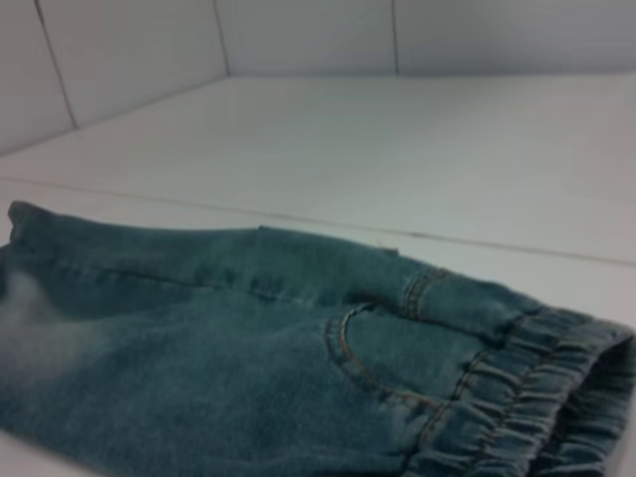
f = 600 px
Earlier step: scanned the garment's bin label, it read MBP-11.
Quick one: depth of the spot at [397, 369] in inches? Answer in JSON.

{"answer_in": 12.2}

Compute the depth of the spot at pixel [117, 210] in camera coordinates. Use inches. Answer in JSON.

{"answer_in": 25.2}

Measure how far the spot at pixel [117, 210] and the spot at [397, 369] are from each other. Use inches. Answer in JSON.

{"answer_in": 16.9}

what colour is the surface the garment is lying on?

The surface is white.

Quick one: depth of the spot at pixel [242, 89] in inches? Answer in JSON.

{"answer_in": 45.1}

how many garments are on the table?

Just one.

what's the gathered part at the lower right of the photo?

It's the elasticated waistband of a pair of denim bottoms.

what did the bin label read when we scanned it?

The bin label read MBP-11.

